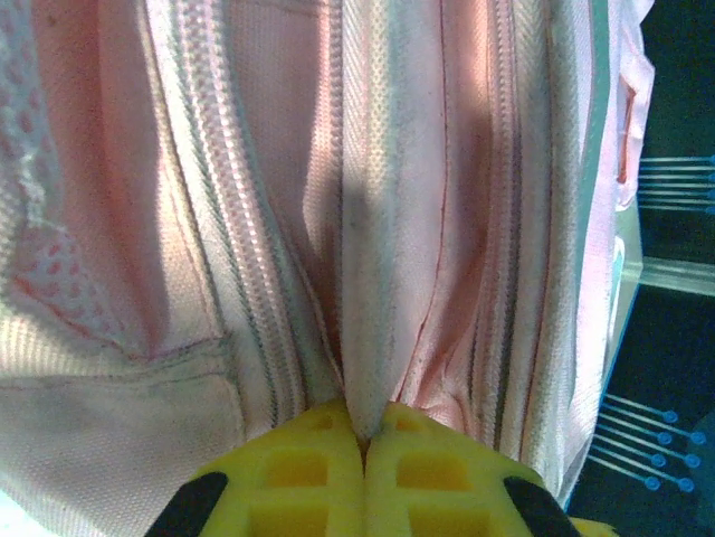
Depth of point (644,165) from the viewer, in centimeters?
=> 64.3 cm
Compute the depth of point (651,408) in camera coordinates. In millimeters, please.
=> 720 mm
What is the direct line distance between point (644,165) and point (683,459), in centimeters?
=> 45.6 cm
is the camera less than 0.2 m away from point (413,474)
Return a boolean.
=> True
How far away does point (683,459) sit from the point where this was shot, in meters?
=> 0.666 m
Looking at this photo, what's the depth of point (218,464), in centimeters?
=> 6.6 cm
